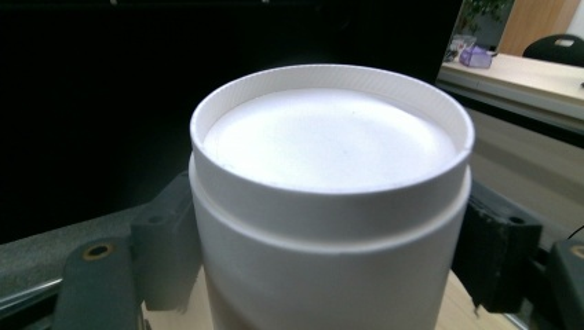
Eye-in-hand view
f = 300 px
### Out of the point at (478, 29) and the point at (317, 33), which is closer in?
The point at (317, 33)

### In this picture, how far from the camera is the point at (128, 172), in metres?
1.27 metres

### If I drew a straight line from the point at (245, 40) to the point at (142, 139), how long would it be, in metres?
0.58 metres

### Guess how far the point at (142, 139) is from the lens. Give it in metres.
1.22 metres

### How far away does the point at (153, 146) sit from the point where this was shot, in metres?
1.25 metres

### Let me know the depth of the point at (245, 40). Give it in metres.
1.19 metres

